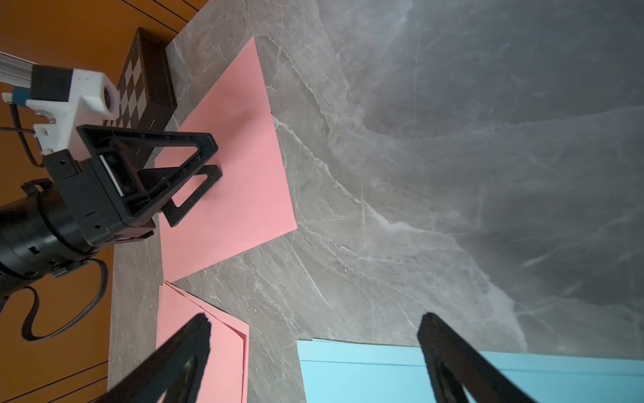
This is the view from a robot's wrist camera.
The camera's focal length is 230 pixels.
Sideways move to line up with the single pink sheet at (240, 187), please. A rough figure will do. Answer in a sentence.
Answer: To line the gripper up with the single pink sheet at (240, 187), it needs to move 9 cm to the left.
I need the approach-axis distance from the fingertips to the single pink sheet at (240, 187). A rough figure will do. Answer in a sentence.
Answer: For the fingertips to be even with the single pink sheet at (240, 187), the arm must advance 17 cm.
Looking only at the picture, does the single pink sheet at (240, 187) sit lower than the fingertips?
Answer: No.
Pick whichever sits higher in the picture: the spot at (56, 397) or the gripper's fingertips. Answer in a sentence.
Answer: In the picture, the gripper's fingertips appear higher than the spot at (56, 397).
